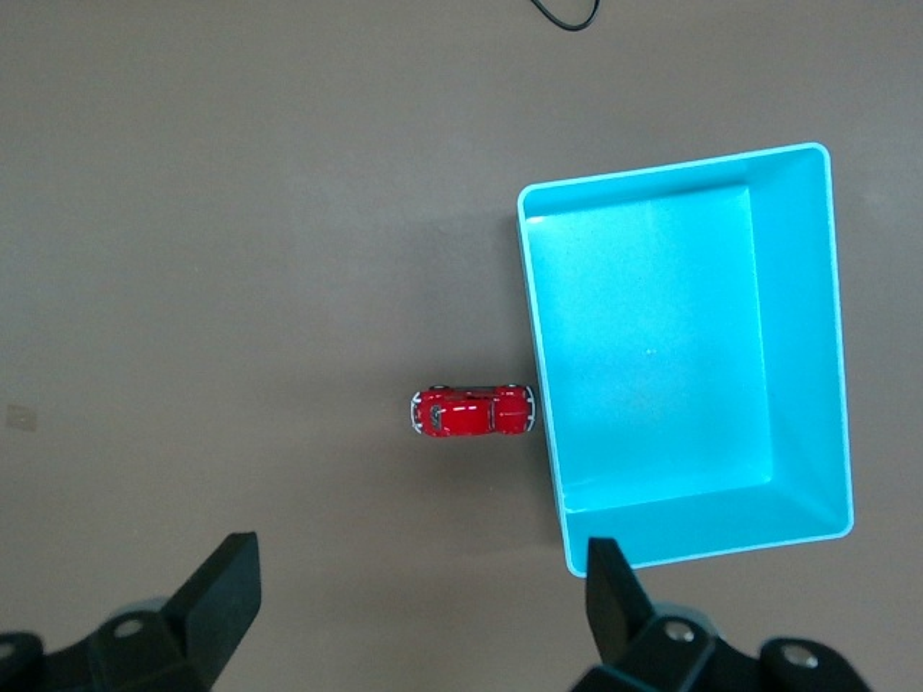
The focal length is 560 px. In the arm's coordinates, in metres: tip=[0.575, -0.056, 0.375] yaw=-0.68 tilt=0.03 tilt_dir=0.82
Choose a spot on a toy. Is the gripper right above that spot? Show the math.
Toy: pixel (443, 411)
Going straight down, the gripper lands at: (449, 375)
Gap right in the picture ≈ -0.006 m
Gap up in the picture ≈ -0.028 m
Picture right, in the arm's axes = (cos(yaw), sin(yaw)) = (cos(-0.68), sin(-0.68)) = (0.778, -0.629)
Picture up, in the arm's axes = (-sin(yaw), cos(yaw)) = (0.629, 0.778)
Move = gap right · picture right + gap up · picture up = -0.006 · (0.778, -0.629) + (-0.028) · (0.629, 0.778) = (-0.022, -0.018) m
Target = tip + move = (0.575, -0.056) + (-0.022, -0.018) = (0.553, -0.074) m
Length of the move = √((-0.022)² + (-0.018)²) = 0.028 m
Lined up (within 0.02 m)? 0.028 ≥ 0.02, so no
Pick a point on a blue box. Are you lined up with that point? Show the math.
Blue box: pixel (684, 294)
Going straight down, the gripper lands at: (449, 375)
Gap right in the picture ≈ 0.225 m
Gap up in the picture ≈ 0.075 m
Picture right, in the arm's axes = (cos(yaw), sin(yaw)) = (cos(-0.68), sin(-0.68)) = (0.778, -0.629)
Picture up, in the arm's axes = (-sin(yaw), cos(yaw)) = (0.629, 0.778)
Move = gap right · picture right + gap up · picture up = 0.225 · (0.778, -0.629) + 0.075 · (0.629, 0.778) = (0.222, -0.083) m
Target = tip + move = (0.575, -0.056) + (0.222, -0.083) = (0.797, -0.139) m
Length of the move = √(0.222² + (-0.083)²) = 0.237 m
Lined up (within 0.02 m)? 0.237 ≥ 0.02, so no
